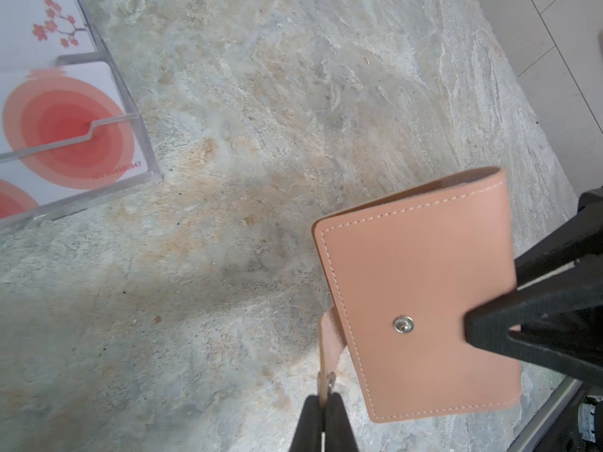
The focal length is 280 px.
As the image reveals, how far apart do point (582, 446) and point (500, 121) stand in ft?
1.27

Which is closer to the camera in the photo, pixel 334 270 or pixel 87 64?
pixel 334 270

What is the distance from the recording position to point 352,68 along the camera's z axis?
313 millimetres

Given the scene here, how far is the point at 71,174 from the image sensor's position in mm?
175

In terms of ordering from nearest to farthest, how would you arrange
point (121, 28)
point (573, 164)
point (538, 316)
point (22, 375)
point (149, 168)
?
point (538, 316), point (22, 375), point (149, 168), point (121, 28), point (573, 164)

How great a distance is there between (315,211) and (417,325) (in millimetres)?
134

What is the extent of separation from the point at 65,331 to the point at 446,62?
48.5cm

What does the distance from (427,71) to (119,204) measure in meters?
0.38

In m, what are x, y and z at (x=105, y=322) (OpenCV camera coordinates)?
(-0.109, 0.052, 0.167)

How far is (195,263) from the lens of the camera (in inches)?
7.59

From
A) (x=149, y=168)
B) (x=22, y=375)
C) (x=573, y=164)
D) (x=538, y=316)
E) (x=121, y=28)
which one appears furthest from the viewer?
(x=573, y=164)

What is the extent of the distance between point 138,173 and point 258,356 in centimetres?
13.5

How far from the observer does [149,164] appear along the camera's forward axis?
19.6cm

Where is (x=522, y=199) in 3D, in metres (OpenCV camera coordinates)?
(0.306, -0.034, 0.368)

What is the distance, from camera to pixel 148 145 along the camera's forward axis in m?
0.19

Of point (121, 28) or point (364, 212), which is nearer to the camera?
point (364, 212)

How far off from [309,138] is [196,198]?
112 mm

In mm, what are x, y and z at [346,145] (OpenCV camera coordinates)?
(44, -71, 274)

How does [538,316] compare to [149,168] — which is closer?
[538,316]

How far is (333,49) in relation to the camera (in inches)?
12.21

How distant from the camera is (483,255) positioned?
0.11 meters

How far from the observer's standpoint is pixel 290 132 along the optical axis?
25.5 centimetres

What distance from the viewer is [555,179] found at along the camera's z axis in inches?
16.76
